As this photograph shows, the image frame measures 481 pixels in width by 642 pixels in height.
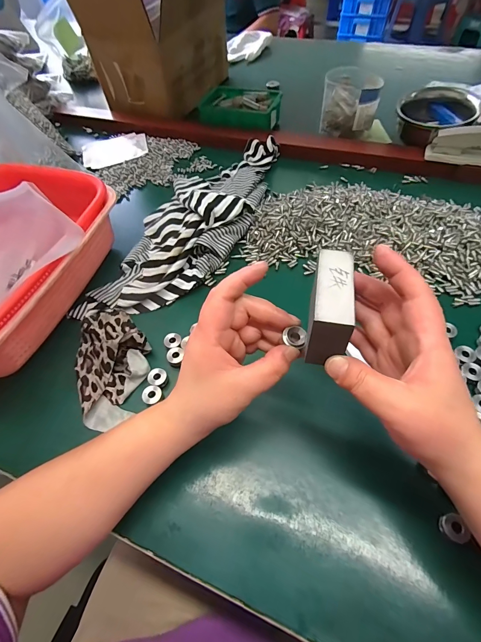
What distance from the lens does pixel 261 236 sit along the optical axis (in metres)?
0.45

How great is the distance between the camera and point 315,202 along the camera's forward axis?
1.547 feet

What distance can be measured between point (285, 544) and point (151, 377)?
19.3 cm

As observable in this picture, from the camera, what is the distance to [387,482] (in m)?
0.32

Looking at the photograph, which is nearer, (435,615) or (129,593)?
(435,615)

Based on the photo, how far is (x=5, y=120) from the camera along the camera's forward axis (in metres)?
0.43

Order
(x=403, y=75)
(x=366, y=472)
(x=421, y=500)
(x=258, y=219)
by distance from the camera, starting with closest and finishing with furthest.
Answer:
(x=421, y=500) < (x=366, y=472) < (x=258, y=219) < (x=403, y=75)

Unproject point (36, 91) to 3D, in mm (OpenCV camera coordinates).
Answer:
(-430, -485, 673)

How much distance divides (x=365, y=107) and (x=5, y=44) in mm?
675

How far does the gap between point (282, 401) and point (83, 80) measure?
999 millimetres

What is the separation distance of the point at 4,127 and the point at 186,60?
379 mm

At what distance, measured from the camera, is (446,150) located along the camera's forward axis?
0.50m

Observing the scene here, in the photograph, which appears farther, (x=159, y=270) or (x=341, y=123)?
(x=341, y=123)

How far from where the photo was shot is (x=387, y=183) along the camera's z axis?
1.716ft

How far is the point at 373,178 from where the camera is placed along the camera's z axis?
53.5 cm

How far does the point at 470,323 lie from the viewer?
360mm

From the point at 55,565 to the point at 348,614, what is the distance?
8.51 inches

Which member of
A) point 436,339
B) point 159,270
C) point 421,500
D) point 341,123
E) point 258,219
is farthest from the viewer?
point 341,123

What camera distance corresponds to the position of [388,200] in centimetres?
46.6

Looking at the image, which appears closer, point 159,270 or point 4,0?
point 159,270

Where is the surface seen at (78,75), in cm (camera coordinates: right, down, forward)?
(-41.8, -63.5, 82.3)

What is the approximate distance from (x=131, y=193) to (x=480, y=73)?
926mm

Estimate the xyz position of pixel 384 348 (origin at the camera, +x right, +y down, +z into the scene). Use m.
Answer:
(0.110, 0.021, 0.244)
